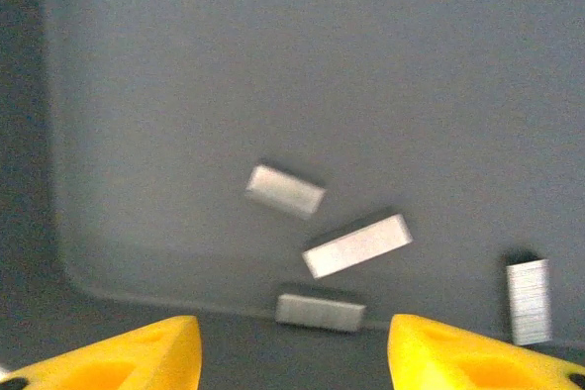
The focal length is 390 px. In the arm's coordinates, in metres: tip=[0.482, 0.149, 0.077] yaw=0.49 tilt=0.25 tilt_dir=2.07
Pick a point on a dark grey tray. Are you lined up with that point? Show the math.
Dark grey tray: at (272, 70)
Going straight down, the gripper lands at: (292, 250)
Offset right in the image: about -0.007 m
Offset up in the image: about 0.066 m
Image right, in the arm's axes = (cos(yaw), sin(yaw)) = (cos(0.49), sin(0.49)) = (0.882, 0.471)
Image up, in the arm's axes = (-sin(yaw), cos(yaw)) = (-0.471, 0.882)
Move = offset right * image right + offset up * image up = -0.007 * (0.882, 0.471) + 0.066 * (-0.471, 0.882) = (-0.037, 0.055) m
New position = tip + move = (0.482, 0.149) + (-0.037, 0.055) = (0.445, 0.204) m
Distance to move = sqrt((-0.037)^2 + 0.055^2) = 0.066 m
Lined up (within 0.02 m)? 0.066 >= 0.02, so no
